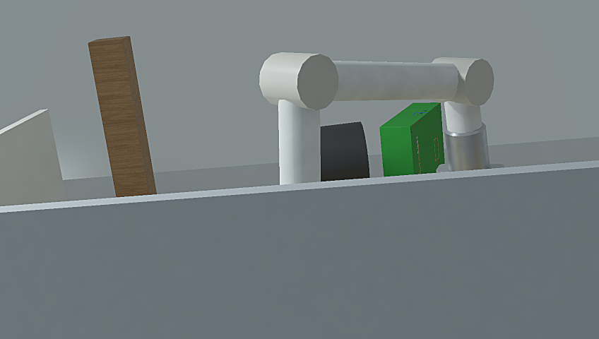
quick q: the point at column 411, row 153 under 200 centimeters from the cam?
Yes.

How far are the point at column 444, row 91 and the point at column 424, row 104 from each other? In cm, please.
50.0

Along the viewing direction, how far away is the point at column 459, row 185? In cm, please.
70.1

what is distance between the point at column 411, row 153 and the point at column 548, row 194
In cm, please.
76.2

